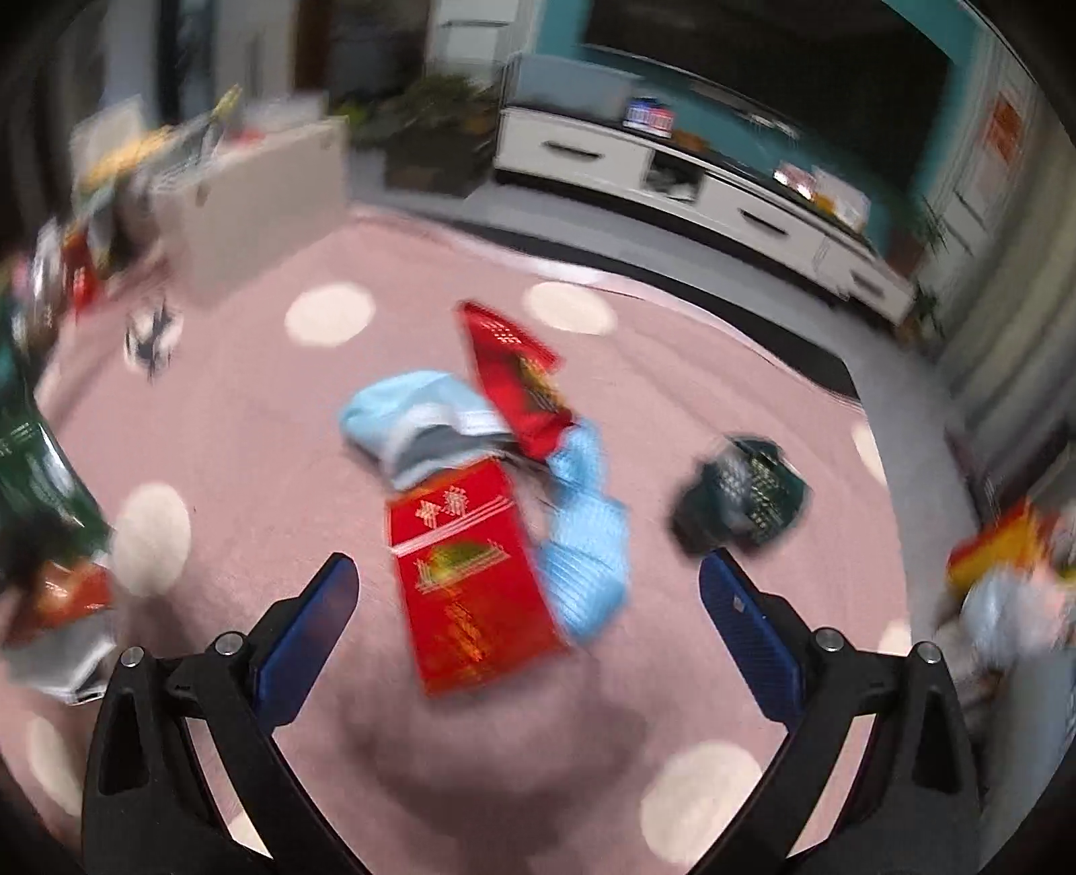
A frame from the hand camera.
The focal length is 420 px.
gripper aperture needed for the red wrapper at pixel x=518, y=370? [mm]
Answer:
approx. 39 mm
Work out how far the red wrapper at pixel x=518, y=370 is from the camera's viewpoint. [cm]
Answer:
approx. 19.4 cm
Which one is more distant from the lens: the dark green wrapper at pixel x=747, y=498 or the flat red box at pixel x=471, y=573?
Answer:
the dark green wrapper
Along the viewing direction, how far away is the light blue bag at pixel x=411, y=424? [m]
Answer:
approx. 0.169 m
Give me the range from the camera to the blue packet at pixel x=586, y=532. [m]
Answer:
approx. 0.169 m
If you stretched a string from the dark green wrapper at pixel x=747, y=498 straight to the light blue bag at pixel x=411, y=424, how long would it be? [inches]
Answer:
approx. 6.2 in
